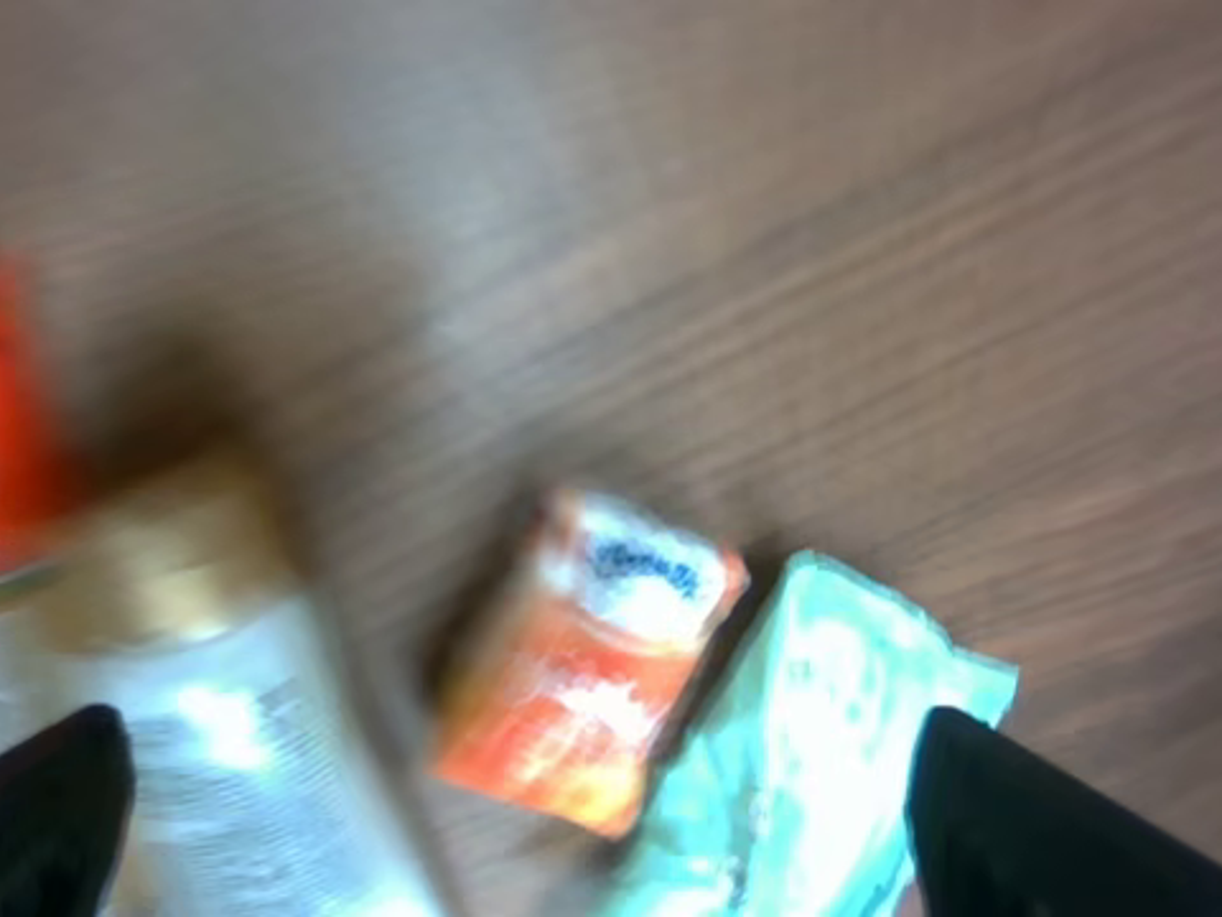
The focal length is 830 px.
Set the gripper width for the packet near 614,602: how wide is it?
My estimate is 4.6 centimeters.
